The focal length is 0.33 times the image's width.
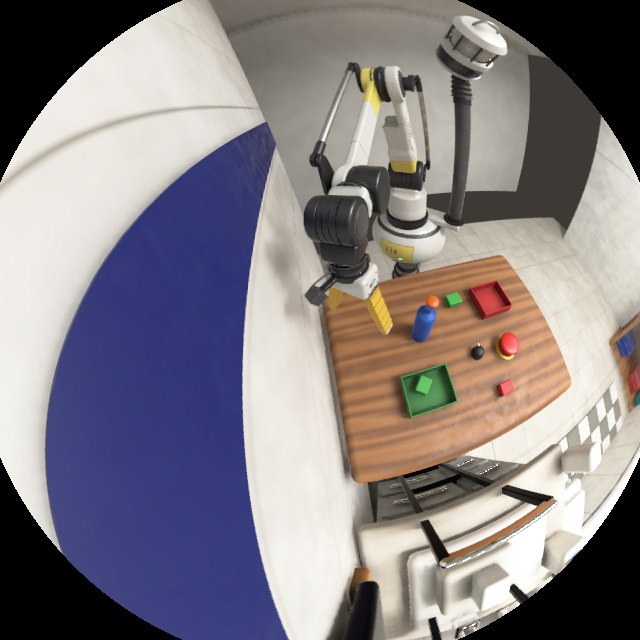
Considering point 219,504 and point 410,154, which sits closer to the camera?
point 219,504

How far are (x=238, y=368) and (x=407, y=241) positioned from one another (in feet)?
2.529

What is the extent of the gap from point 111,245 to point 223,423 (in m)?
0.138

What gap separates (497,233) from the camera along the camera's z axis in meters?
1.698

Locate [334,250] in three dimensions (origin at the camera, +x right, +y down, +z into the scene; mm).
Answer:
(21, -101, 292)

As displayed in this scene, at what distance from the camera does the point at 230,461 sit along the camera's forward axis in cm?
11.6

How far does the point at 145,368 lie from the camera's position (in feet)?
0.258

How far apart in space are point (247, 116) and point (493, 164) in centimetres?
357.0

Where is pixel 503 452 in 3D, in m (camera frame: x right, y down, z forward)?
(1.230, 0.888, 0.814)

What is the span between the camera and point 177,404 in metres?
0.093

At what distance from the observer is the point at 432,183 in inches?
85.58

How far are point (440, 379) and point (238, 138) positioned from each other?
76.3 cm

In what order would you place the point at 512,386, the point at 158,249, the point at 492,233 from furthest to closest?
the point at 492,233, the point at 512,386, the point at 158,249

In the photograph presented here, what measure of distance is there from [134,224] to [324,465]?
1.498ft

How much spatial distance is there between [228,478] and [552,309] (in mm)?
2501

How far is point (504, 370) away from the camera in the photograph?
1.523 feet

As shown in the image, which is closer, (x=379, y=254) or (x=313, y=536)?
(x=313, y=536)

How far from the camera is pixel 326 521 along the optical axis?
0.251 meters

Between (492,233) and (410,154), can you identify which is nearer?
(410,154)

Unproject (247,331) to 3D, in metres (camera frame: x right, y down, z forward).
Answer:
(-0.082, 0.013, 0.227)

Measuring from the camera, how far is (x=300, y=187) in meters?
2.173

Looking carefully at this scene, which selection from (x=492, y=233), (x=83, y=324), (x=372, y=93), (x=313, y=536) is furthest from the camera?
(x=492, y=233)

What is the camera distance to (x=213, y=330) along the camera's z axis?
0.148 metres
